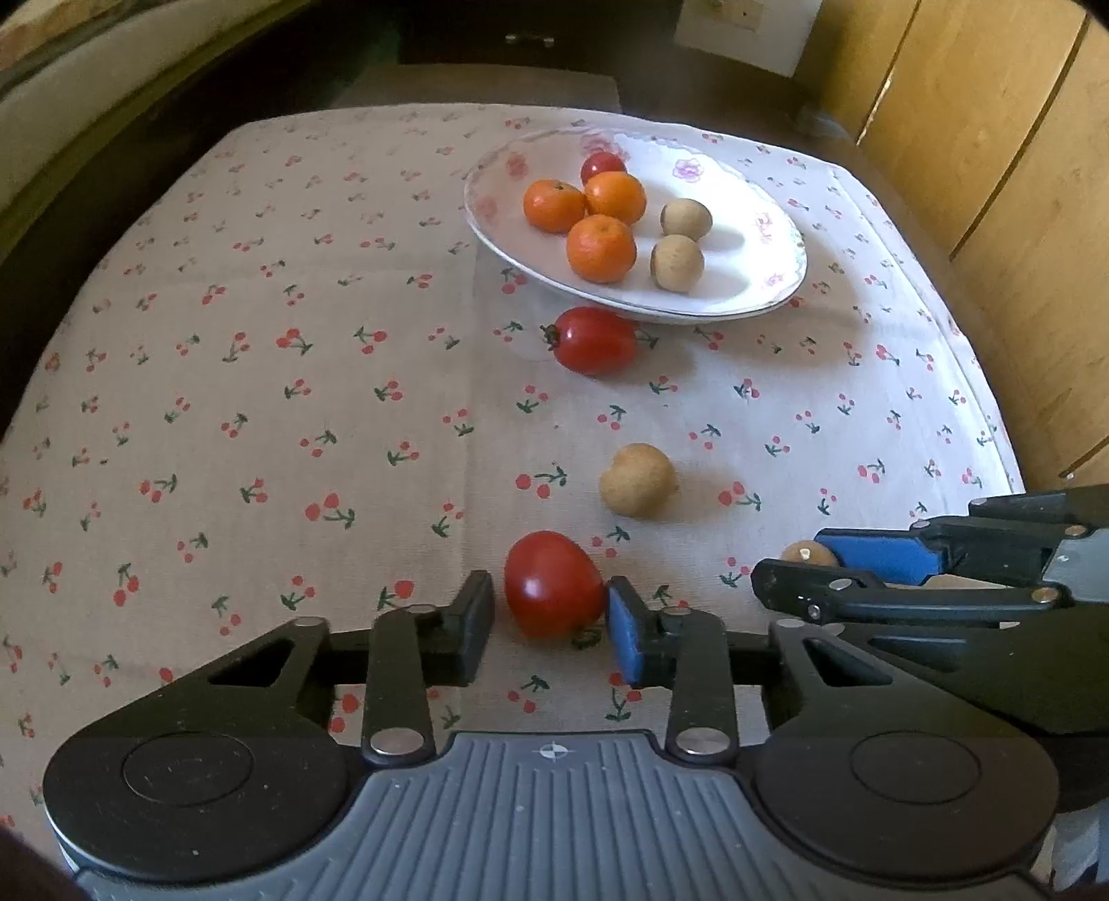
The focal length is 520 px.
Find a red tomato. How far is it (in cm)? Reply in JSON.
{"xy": [552, 583], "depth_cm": 14.1}
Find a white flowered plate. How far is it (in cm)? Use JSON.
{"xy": [756, 260], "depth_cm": 25.8}
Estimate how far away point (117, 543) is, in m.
0.152
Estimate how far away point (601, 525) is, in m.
0.188
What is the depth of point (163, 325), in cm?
20.4
